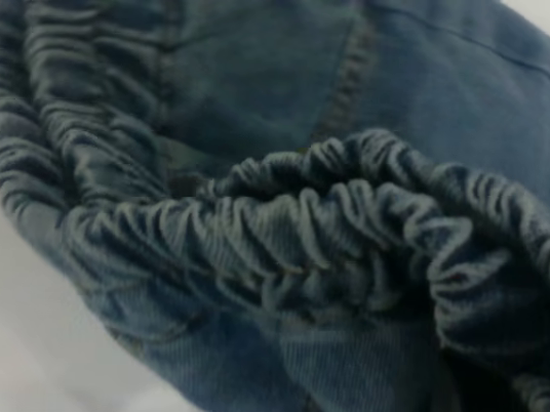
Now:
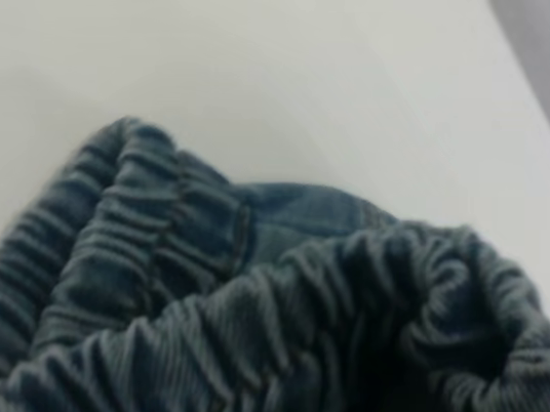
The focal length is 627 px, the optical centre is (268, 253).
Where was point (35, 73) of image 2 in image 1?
out of view
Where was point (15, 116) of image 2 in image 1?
out of view
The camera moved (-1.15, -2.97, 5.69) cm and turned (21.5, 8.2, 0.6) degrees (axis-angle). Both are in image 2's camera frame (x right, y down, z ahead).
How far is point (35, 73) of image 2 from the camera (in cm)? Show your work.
In image 1: out of view, so can't triangulate
Estimated depth ≈ 14.0 cm
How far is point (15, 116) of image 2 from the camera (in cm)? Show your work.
In image 1: out of view, so can't triangulate
Estimated depth ≈ 13.5 cm
